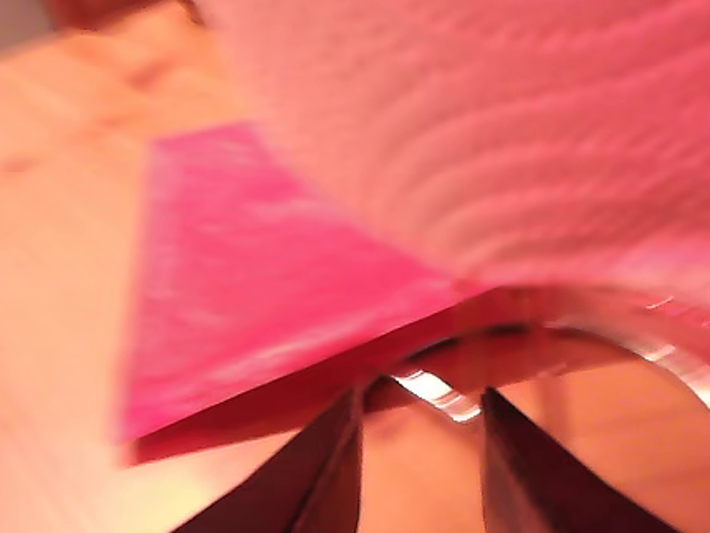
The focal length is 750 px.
I'm trying to figure out how much farther back the spot at (389, 472) is than the spot at (202, 527). Any idea?
=> 14.7 cm behind.
Guess how far the spot at (601, 321) is from the lens.
=> Around 26.7 cm.
From the camera, how far is the spot at (131, 206)?
=> Roughly 40.9 cm from the viewpoint.
If I'm looking through this camera, how far away is the spot at (293, 353)?
=> That's 28.2 cm.
How far back from the lens is the spot at (196, 88)?
=> The depth is 53.5 cm.
